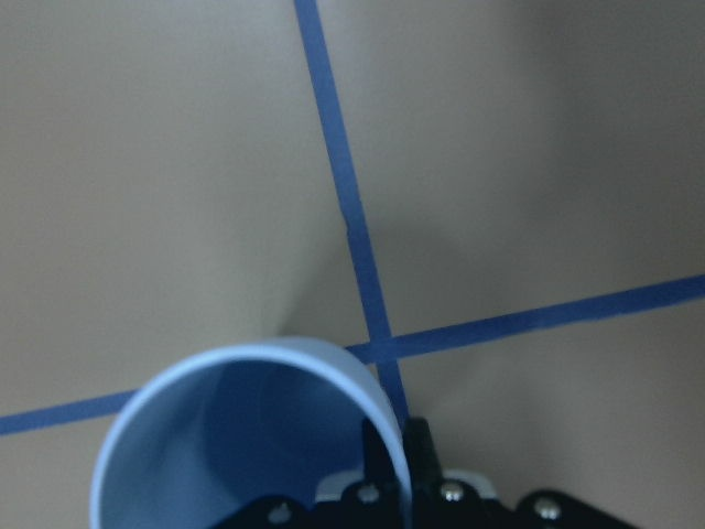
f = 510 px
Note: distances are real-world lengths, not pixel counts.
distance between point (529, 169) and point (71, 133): 21.0 centimeters
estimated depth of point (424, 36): 22.2 centimeters
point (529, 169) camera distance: 22.0 centimeters
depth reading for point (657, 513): 21.8 centimeters
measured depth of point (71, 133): 23.7 centimeters
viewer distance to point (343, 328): 22.5 centimeters
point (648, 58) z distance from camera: 21.2 centimeters
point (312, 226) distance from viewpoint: 22.4 centimeters
